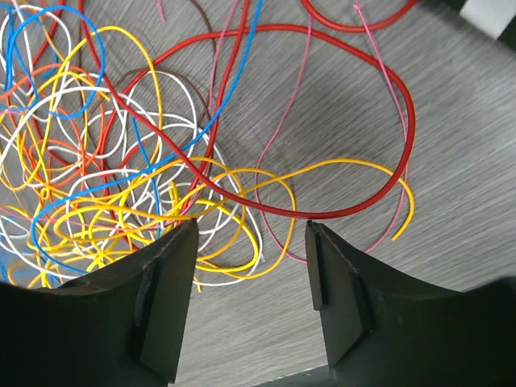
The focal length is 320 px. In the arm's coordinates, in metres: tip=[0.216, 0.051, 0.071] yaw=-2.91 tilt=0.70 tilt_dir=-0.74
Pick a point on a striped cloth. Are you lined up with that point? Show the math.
Striped cloth: at (493, 16)
Spot straight below the gripper: (295, 194)
Error right in the picture ≈ 0.086 m
Error up in the picture ≈ 0.093 m
Picture right, in the arm's axes = (cos(yaw), sin(yaw)) = (cos(-2.91), sin(-2.91)) = (-0.973, -0.230)
Picture up, in the arm's axes = (-sin(yaw), cos(yaw)) = (0.230, -0.973)
Move = error right · picture right + error up · picture up = 0.086 · (-0.973, -0.230) + 0.093 · (0.230, -0.973) = (-0.062, -0.110) m
Goal = tip + move = (0.216, 0.051) + (-0.062, -0.110) = (0.154, -0.059) m
Distance to move = √((-0.062)² + (-0.110)²) = 0.126 m
Lined up (within 0.02 m)? 0.126 ≥ 0.02, so no
